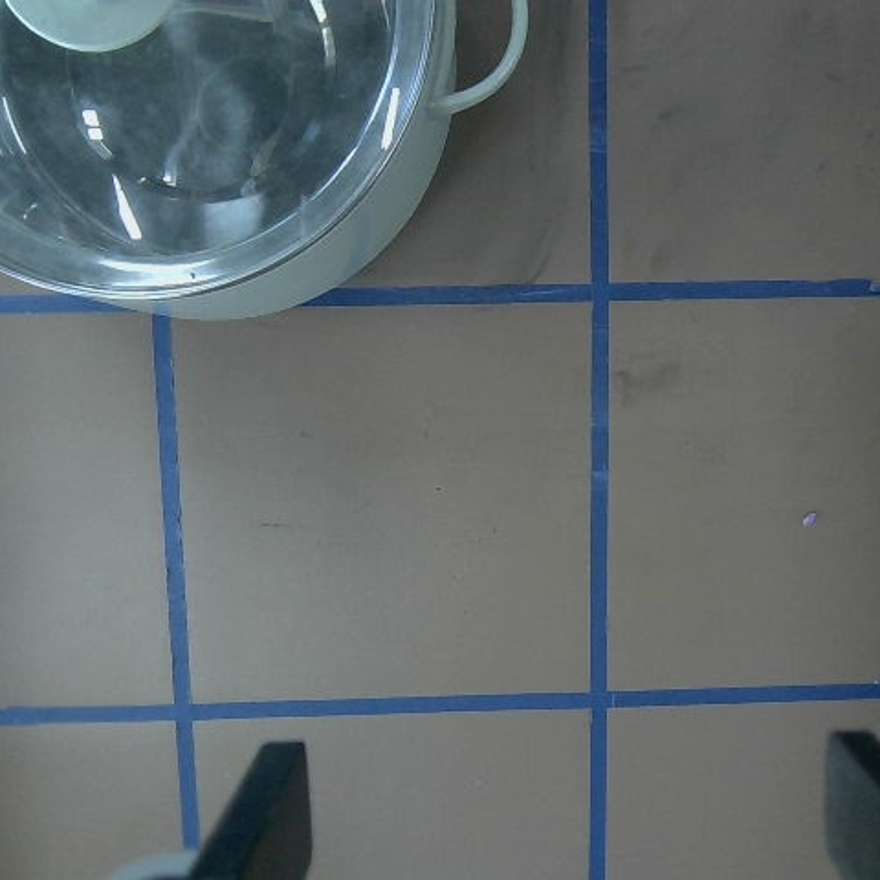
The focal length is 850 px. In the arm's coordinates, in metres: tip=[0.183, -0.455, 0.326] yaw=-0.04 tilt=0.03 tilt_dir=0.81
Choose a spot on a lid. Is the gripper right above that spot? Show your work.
Lid: pixel (286, 87)
Spot straight below the gripper: (509, 502)
Error right in the picture ~ -0.106 m
Error up in the picture ~ 0.213 m
Picture right, in the arm's axes = (cos(yaw), sin(yaw)) = (cos(-0.04), sin(-0.04)) = (0.999, -0.040)
Picture up, in the arm's axes = (-sin(yaw), cos(yaw)) = (0.040, 0.999)
Move = error right * picture right + error up * picture up = -0.106 * (0.999, -0.040) + 0.213 * (0.040, 0.999) = (-0.097, 0.217) m
Target = tip + move = (0.183, -0.455) + (-0.097, 0.217) = (0.086, -0.238) m
Distance to move = sqrt((-0.097)**2 + 0.217**2) = 0.238 m
Lined up (within 0.02 m)? 0.238 >= 0.02, so no
